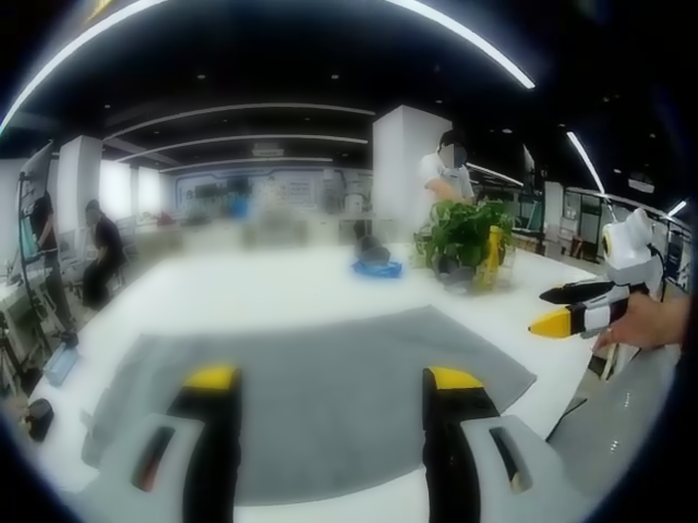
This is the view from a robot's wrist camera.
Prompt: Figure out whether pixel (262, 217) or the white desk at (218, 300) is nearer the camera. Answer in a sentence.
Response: It's the white desk at (218, 300).

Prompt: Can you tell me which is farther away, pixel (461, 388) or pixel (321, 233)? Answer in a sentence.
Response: Pixel (321, 233) is the farther one.

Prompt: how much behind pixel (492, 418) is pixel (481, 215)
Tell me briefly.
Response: Roughly 58.3 cm.

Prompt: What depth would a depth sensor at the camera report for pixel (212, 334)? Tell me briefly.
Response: Roughly 40.6 cm.

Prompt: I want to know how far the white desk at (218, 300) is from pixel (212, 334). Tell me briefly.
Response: approx 18.1 cm

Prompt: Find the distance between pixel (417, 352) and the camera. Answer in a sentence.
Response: I'd say 37.8 cm.

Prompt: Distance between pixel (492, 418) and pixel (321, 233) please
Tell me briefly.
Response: About 291.1 cm apart.

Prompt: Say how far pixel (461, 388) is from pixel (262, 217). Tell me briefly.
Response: 289.4 cm

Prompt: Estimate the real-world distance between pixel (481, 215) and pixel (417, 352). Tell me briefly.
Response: Around 51.9 cm, point to point.

